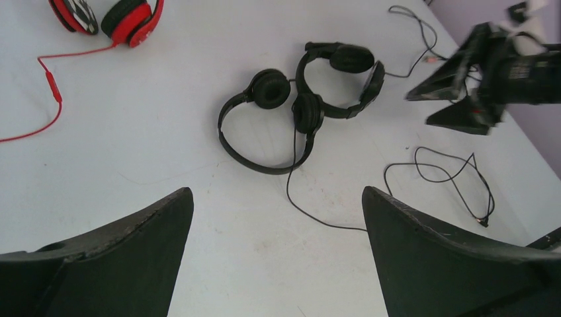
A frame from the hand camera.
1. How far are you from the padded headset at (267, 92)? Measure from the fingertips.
35.6 cm.
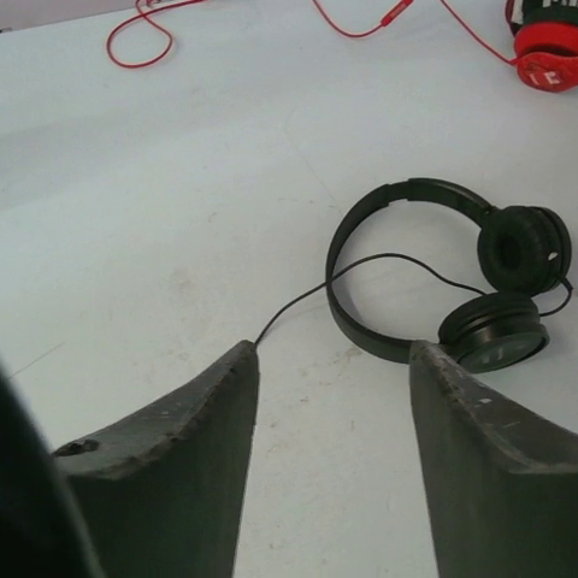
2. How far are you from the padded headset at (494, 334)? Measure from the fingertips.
20.4 cm.
